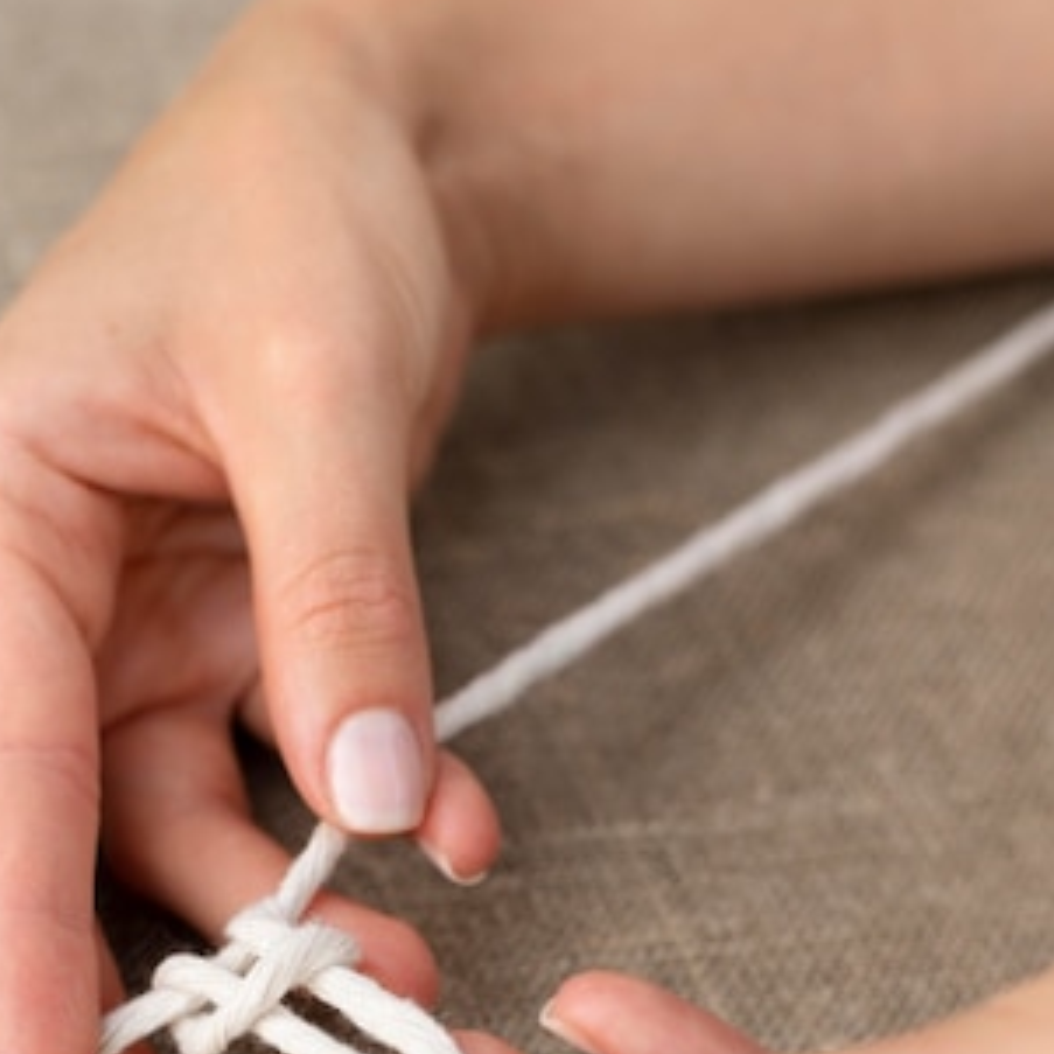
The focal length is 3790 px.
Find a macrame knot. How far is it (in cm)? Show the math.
Position in the image: (246, 978)
Opposite edges: (173, 1024), (337, 929)
Apparent size = sqrt((337 - 173)**2 + (1024 - 929)**2) = 190 px
Actual size ~ 2.3 cm
Distance from the camera = focal length * actual size / apparent size = 3790 * 2.3 / 190 = 45.9 cm
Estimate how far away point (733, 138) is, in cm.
58.2
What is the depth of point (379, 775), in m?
0.47
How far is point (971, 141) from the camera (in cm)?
59.1
